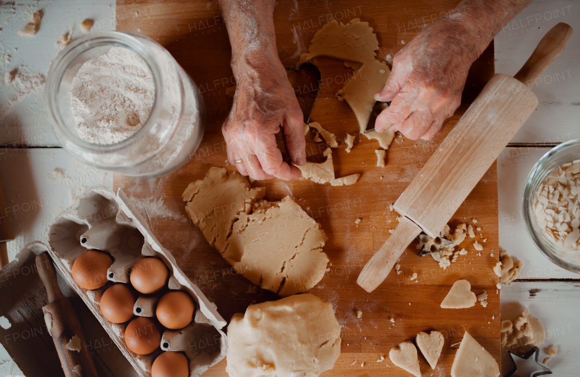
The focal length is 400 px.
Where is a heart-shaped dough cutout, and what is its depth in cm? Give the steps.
Position in the image: (431, 346)
Endpoints: (426, 332), (434, 368)
Span in pixels = √((434 − 426)² + (368 − 332)²) = 37 px
Physical span ≈ 4.9 cm
Distance = focal length × physical span / span in pixels = 400 × 4.9 / 37 = 53.0 cm
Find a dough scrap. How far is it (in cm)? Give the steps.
Position in the image: (258, 233)
Endpoints: (190, 183), (321, 278)
Span in pixels = √((321 − 190)² + (278 − 183)²) = 162 px
Physical span ≈ 21.2 cm
Distance = focal length × physical span / span in pixels = 400 × 21.2 / 162 = 52.3 cm
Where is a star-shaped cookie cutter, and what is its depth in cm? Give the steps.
Position in the image: (525, 358)
Endpoints: (509, 359), (551, 370)
Span in pixels = √((551 − 509)² + (370 − 359)²) = 43 px
Physical span ≈ 6.2 cm
Distance = focal length × physical span / span in pixels = 400 × 6.2 / 43 = 57.7 cm
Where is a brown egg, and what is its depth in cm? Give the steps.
Position in the image: (91, 269)
Endpoints: (79, 285), (103, 252)
Span in pixels = √((103 − 79)² + (285 − 252)²) = 41 px
Physical span ≈ 4.7 cm
Distance = focal length × physical span / span in pixels = 400 × 4.7 / 41 = 45.9 cm
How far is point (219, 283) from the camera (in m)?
0.54
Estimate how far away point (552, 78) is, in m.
0.60
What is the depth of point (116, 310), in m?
0.47
